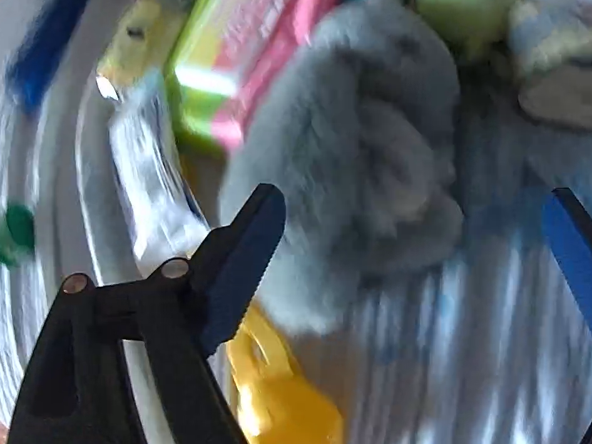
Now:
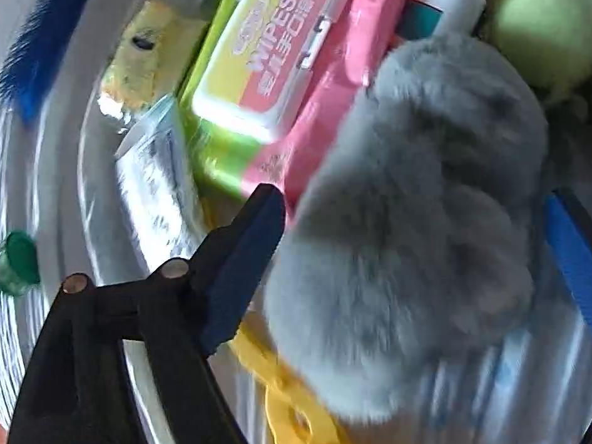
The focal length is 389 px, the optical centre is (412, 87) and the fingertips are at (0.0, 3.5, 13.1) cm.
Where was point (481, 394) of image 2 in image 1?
[424, 326]
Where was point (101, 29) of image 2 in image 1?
[98, 30]
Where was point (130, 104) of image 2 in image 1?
[123, 82]
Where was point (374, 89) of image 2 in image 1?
[312, 46]
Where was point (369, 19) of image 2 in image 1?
out of view
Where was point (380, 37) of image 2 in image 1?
[320, 9]
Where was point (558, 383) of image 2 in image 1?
[500, 320]
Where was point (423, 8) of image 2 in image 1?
out of view
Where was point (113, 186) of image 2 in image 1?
[107, 157]
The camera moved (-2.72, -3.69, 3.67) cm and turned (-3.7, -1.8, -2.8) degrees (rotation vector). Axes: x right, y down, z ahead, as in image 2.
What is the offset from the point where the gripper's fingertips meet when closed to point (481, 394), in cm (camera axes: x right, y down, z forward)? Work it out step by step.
In image 1: (424, 326)
Lens distortion: too large to triangulate
Depth ≈ 14.2 cm
Right of the camera ≈ 3.3 cm
Down from the camera ≈ 14.8 cm
From the fingertips = (right, down, depth) − fingertips = (3.3, 14.8, 14.2) − (0.0, 3.5, 13.1) = (3.3, 11.3, 1.1) cm
Is that point where the fingertips would close? no
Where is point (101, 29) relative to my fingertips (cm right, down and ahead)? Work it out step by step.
In image 1: (98, 30)
Lens distortion: too large to triangulate
Depth ≈ 22.4 cm
Right of the camera ≈ -23.8 cm
Down from the camera ≈ -4.4 cm
From the fingertips = (right, down, depth) − fingertips = (-23.8, -4.4, 22.4) − (0.0, 3.5, 13.1) = (-23.8, -7.9, 9.3) cm
Is that point where the fingertips would close? no
